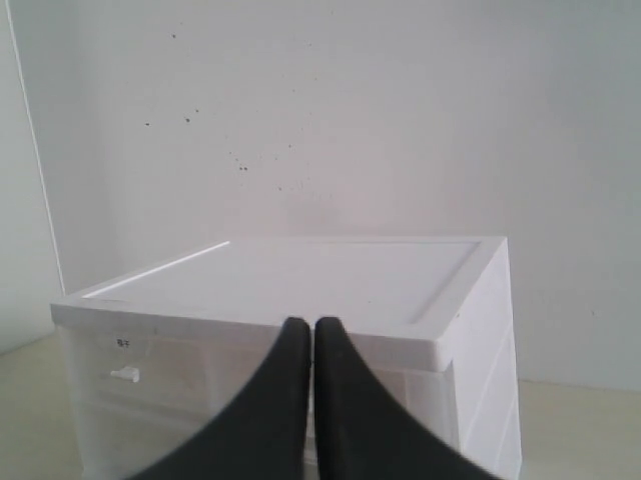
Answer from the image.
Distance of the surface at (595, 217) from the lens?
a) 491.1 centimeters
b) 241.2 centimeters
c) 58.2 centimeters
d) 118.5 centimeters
c
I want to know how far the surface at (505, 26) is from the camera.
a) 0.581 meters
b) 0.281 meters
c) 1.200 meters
a
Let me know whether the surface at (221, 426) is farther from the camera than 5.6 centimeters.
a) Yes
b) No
a
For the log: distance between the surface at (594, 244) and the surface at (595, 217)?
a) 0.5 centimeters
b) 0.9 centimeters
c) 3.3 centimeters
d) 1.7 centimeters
c
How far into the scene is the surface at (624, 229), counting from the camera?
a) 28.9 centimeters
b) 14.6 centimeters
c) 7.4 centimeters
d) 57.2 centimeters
d
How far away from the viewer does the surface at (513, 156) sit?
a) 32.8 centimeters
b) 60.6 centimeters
b
